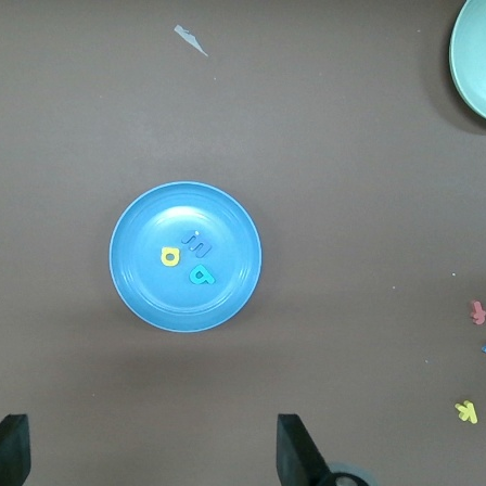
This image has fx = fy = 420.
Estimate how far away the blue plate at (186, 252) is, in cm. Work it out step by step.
Actual size ≈ 19.6 cm
Edge pixels: (110, 257), (260, 257)
Size in the image = 260 - 110 = 150 px
Depth = focal length * actual size / size in the image = 420 * 19.6 / 150 = 54.9 cm
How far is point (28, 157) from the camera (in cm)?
55.3
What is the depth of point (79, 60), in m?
0.54
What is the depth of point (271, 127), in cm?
54.9
